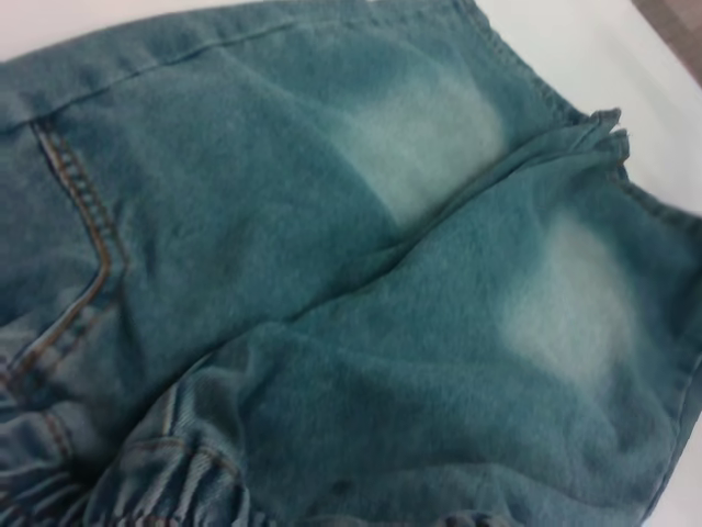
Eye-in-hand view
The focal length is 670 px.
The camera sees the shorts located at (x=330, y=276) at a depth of 29 cm.
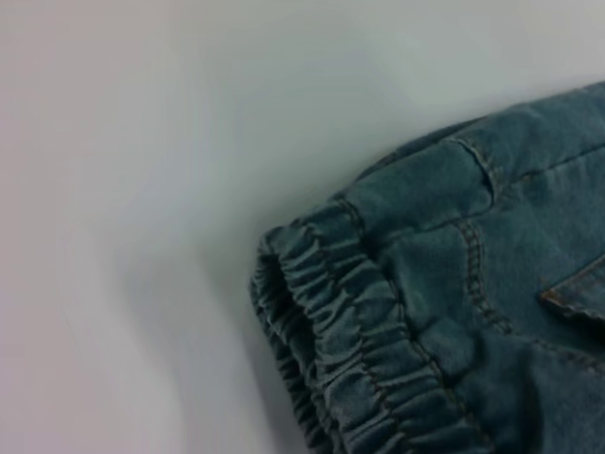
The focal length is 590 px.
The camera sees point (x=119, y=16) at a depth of 27 cm.
